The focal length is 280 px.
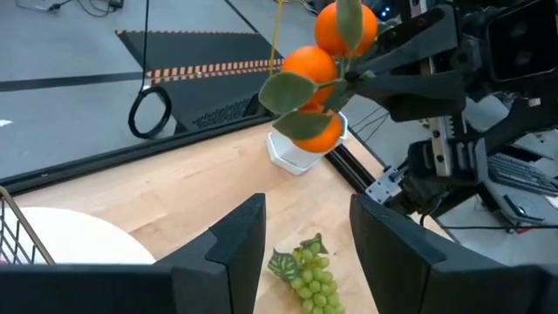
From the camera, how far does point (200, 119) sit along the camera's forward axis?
1.032m

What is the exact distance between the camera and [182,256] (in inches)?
2.40

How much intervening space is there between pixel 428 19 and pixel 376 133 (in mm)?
2835

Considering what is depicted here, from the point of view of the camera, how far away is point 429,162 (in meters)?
0.240

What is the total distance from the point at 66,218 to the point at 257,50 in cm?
268.7

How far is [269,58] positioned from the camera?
279.5 cm

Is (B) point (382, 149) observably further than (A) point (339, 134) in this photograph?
Yes

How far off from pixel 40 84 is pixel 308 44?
283.0 cm

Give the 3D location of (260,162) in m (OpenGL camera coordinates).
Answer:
(-0.045, -0.007, -0.616)

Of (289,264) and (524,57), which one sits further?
(289,264)

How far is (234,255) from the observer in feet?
0.207

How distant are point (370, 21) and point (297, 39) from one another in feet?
11.705

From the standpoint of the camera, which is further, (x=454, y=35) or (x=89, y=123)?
(x=89, y=123)

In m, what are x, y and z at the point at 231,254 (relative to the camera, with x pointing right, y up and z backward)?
(-0.011, -0.021, -0.062)

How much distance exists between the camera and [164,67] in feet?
6.488

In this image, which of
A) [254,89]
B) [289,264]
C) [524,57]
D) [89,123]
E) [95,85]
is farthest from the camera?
[254,89]

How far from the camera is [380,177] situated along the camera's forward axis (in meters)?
0.762

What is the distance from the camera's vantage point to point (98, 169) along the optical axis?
43.5cm

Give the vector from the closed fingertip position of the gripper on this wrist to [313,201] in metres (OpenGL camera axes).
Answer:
(0.061, -0.072, -0.510)

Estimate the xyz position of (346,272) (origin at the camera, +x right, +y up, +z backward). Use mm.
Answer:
(125, -216, -539)

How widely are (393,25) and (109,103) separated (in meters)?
1.729

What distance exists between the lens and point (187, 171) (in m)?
0.516

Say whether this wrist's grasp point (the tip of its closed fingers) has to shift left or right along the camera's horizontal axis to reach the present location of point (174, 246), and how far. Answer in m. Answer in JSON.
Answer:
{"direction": "left", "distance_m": 0.170}

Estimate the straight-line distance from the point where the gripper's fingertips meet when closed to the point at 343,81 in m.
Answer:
0.107

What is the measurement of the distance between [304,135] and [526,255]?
11.299 ft

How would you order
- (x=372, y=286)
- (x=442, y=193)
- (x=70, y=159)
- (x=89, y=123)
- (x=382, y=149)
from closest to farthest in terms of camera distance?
1. (x=372, y=286)
2. (x=442, y=193)
3. (x=70, y=159)
4. (x=89, y=123)
5. (x=382, y=149)

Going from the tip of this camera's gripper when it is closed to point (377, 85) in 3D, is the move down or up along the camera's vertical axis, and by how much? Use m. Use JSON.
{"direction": "up", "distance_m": 0.066}
